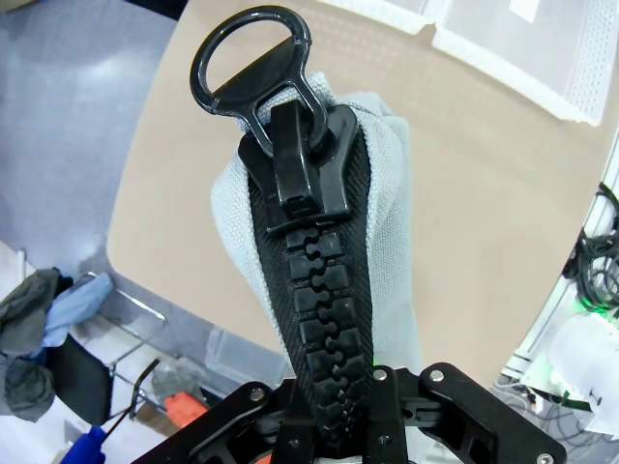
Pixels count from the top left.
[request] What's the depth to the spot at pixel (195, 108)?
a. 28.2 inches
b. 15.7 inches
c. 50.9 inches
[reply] b
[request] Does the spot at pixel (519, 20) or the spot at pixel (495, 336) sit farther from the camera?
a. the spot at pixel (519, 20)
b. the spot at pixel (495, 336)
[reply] b
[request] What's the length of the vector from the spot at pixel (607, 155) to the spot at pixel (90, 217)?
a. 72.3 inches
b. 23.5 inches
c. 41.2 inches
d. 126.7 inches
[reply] a
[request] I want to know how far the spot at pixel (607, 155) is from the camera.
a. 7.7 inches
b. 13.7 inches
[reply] b
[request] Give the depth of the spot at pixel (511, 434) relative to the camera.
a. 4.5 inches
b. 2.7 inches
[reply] b
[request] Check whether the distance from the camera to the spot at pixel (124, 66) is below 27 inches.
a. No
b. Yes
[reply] a
